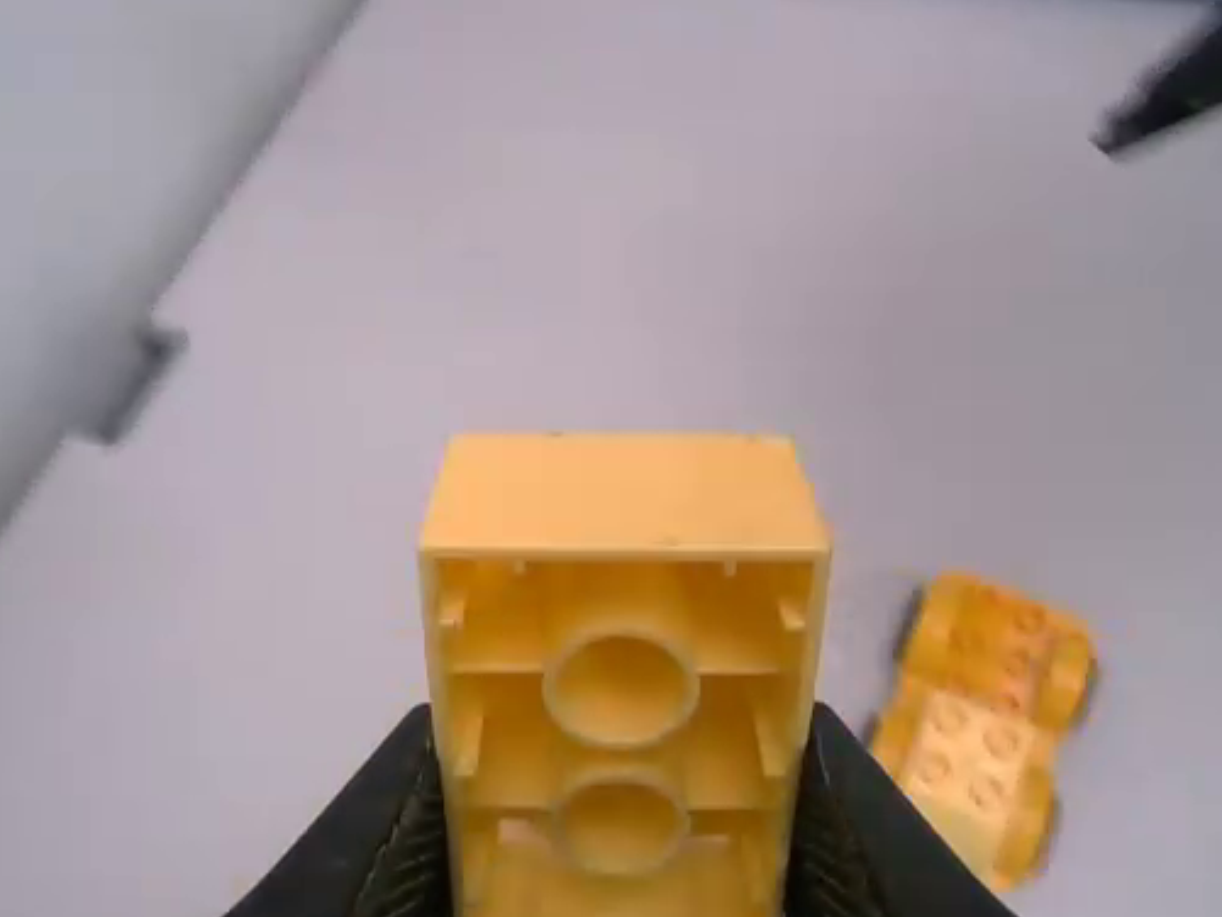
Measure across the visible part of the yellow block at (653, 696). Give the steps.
True span ≈ 3.2 cm
Endpoints: (430, 696), (813, 696)
Span in the image = 813 - 430 = 383 px
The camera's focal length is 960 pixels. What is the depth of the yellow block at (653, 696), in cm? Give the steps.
Distance = focal length × true span / span in the image = 960 × 3.2 / 383 = 8.0 cm
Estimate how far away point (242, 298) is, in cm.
47.8
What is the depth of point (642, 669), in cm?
8.2
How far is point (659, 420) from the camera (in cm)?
40.5
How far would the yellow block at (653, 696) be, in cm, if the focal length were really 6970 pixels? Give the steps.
Distance = focal length × true span / span in the image = 6970 × 3.2 / 383 = 58.2 cm
